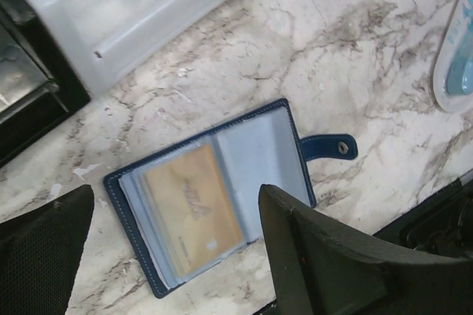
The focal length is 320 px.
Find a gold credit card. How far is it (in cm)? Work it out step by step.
Location: (191, 208)
Edge pixels: (157, 223), (228, 198)
Size in the image = √((228 − 157)² + (223 − 198)²) = 75 px
Actual size ≈ 5.8 cm
Distance from the camera = focal length × actual size / size in the image = 320 × 5.8 / 75 = 24.7 cm
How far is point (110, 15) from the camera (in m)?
0.209
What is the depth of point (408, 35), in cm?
31.2
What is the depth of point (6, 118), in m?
0.159
